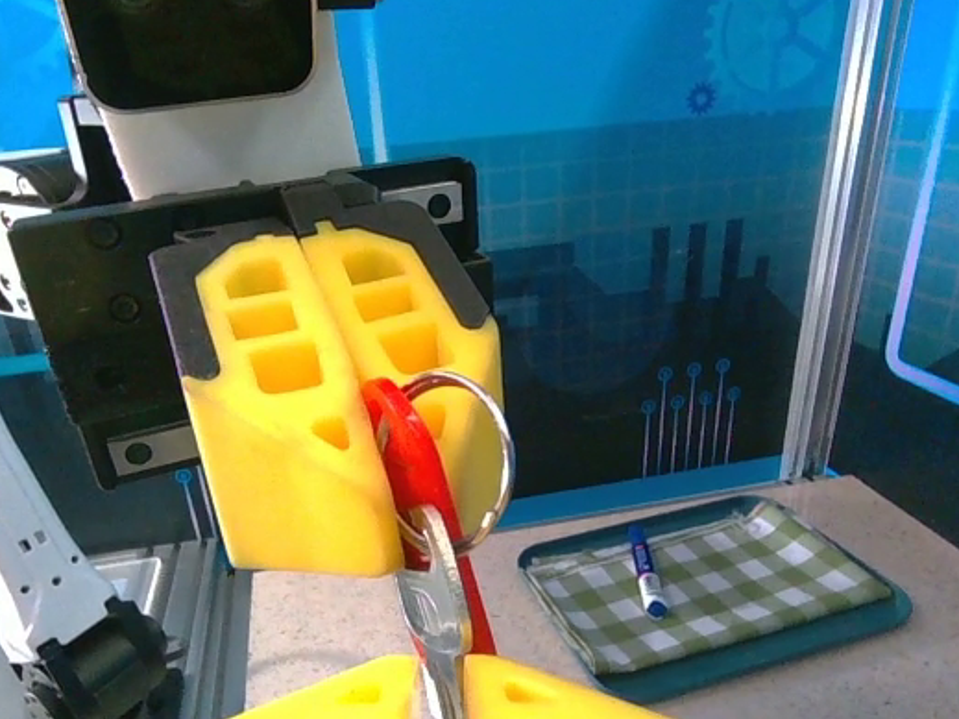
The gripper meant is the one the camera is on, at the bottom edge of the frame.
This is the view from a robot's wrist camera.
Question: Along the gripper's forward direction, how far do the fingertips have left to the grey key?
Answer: 0.3 inches

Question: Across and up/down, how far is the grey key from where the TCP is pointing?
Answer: 0.0 inches to the left, 0.2 inches up

